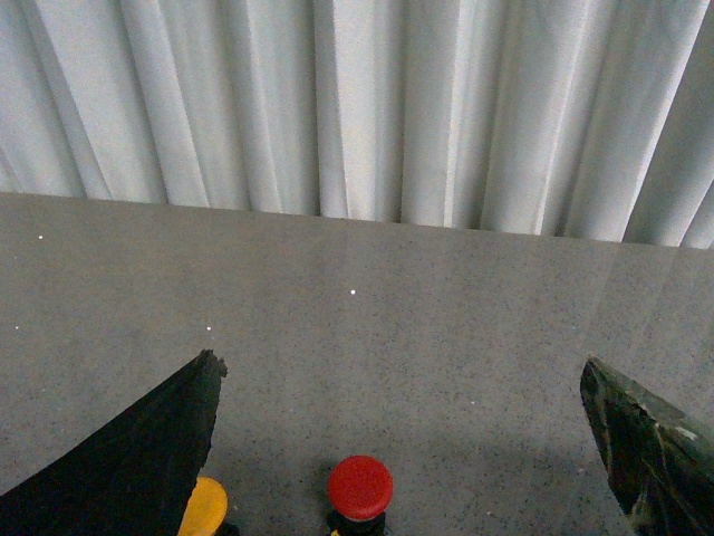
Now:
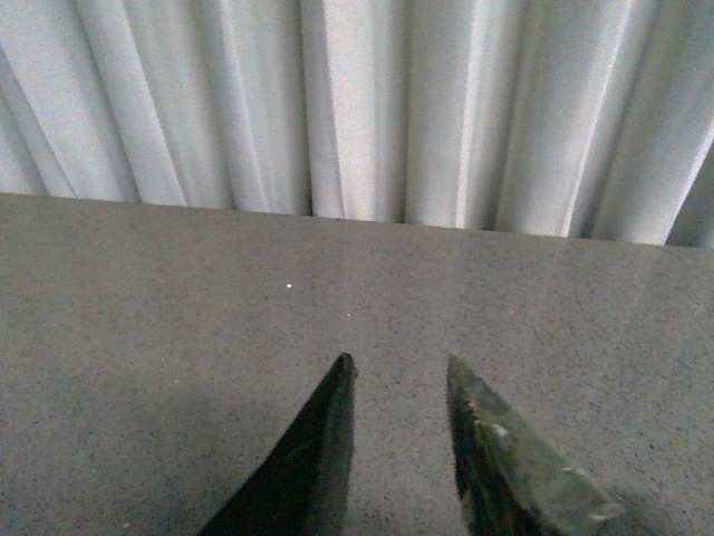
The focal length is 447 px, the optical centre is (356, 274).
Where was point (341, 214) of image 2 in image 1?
[346, 215]
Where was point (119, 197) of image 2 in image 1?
[150, 198]
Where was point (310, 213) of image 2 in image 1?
[318, 214]
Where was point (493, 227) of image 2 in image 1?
[478, 226]
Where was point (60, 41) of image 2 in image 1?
[109, 62]
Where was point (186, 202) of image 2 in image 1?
[210, 204]
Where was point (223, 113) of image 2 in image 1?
[245, 123]
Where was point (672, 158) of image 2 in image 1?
[625, 163]
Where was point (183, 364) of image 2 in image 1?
[214, 327]
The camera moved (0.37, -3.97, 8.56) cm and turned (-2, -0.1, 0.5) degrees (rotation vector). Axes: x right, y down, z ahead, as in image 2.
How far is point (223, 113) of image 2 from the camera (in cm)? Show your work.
Match in image 1: (245, 123)
Lens distortion: small
Corrected for the turn = (245, 123) rotated by (2, 0.1, -0.5) degrees = (243, 106)
Parallax in x = 243 - 223 = 20 px
Pixels from centre = 243 - 356 = -113 px
Depth = (focal length · move right - pixels from centre · move ahead) / parallax = (447 · 0.37 - (-113) · 8.56) / 20 = (165.39 - (-967.28)) / 20 = 1132.67 / 20 = 56.6 cm
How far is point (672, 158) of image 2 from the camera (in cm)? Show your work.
Match in image 1: (625, 163)
Lens distortion: small
Corrected for the turn = (625, 163) rotated by (2, 0.1, -0.5) degrees = (628, 144)
Parallax in x = 628 - 672 = -44 px
Pixels from centre = 628 - 356 = 272 px
Depth = (focal length · move right - pixels from centre · move ahead) / parallax = (447 · 0.37 - 272 · 8.56) / (-44) = (165.39 - 2328.32) / (-44) = -2162.93 / (-44) = 49.2 cm
